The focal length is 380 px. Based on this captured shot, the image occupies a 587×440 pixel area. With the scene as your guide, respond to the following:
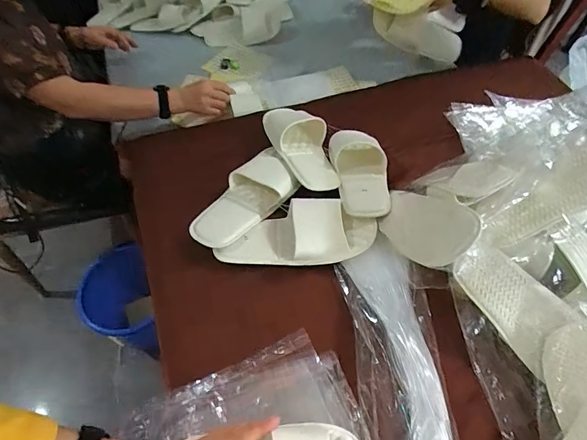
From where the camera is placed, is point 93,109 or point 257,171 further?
point 93,109

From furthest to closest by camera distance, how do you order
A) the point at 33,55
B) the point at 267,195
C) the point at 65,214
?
the point at 65,214
the point at 33,55
the point at 267,195

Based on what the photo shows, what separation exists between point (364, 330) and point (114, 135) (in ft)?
2.35

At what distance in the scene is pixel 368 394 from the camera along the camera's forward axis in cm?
52.4

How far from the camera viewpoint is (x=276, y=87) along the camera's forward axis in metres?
1.07

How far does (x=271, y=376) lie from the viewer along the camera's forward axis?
531mm

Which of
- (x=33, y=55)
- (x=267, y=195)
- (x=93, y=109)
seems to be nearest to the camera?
(x=267, y=195)

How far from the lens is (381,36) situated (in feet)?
3.47

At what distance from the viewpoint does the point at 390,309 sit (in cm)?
58.5

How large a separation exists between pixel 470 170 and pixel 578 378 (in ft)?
0.99

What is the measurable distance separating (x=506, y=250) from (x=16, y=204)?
1.17 meters

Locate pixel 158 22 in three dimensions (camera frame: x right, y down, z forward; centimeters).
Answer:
(-39.5, -57.9, 112.9)

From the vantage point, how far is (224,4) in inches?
45.49

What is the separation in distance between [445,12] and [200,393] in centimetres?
107.8

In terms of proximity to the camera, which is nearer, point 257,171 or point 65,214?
point 257,171

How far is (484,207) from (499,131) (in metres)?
0.34

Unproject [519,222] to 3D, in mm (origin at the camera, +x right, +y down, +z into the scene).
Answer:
(316, 4, 538)

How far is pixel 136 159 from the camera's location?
3.090 feet

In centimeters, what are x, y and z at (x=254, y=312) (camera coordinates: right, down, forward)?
(-6.6, 15.6, 65.1)

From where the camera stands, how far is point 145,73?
1160 mm

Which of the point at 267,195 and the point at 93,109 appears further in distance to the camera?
the point at 93,109

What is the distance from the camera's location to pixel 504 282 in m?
0.54

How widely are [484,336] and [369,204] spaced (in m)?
0.26
